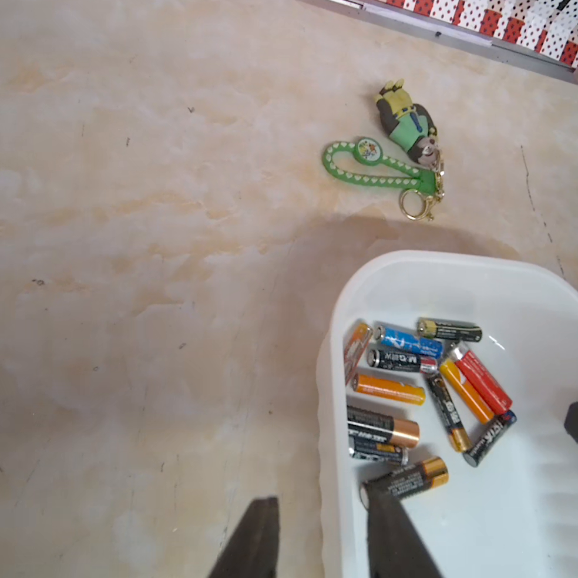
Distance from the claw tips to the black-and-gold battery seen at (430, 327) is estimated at 17.2 cm.
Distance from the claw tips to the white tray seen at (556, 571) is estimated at 20.8 cm.
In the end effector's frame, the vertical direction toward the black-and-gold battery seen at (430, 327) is down.
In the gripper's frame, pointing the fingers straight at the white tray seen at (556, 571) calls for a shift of 13.3 cm right and 14.4 cm down.
